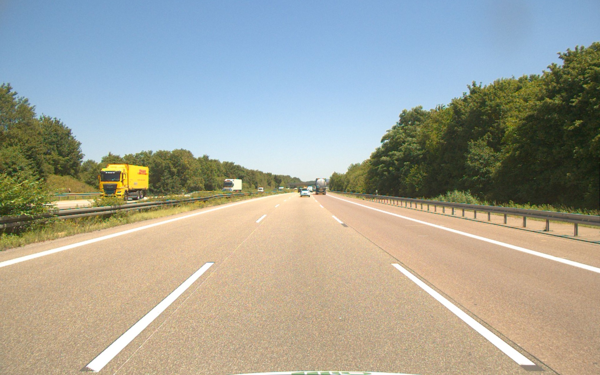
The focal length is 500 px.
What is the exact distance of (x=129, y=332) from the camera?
17.7ft

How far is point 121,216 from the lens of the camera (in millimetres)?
22381

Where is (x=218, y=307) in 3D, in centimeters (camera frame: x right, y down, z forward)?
(-111, 151, 653)

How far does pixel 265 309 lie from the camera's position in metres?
6.42

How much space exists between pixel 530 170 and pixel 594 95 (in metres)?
7.20

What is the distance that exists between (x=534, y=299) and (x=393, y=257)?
4.36 metres

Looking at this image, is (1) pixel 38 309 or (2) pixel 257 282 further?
(2) pixel 257 282

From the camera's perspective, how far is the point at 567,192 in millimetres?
35239

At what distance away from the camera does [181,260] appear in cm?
1049

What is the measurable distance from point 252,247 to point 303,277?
4.39 meters

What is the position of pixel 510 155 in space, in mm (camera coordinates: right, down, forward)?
(16515, -2204, 40510)

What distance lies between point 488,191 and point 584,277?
132 ft

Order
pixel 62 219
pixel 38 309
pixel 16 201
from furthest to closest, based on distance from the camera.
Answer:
pixel 62 219 > pixel 16 201 > pixel 38 309

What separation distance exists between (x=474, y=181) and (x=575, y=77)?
16461 mm

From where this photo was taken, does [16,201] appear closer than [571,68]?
Yes

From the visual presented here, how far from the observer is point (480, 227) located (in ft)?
67.6

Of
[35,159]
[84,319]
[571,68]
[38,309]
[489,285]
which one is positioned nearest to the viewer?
[84,319]

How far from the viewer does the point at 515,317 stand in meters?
6.14

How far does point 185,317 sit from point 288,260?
4.97 metres

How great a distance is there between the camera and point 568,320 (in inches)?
238

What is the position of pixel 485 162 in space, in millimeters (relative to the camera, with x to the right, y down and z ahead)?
(17560, -2068, 49021)

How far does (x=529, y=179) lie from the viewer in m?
40.8

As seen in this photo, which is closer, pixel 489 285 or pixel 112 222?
pixel 489 285
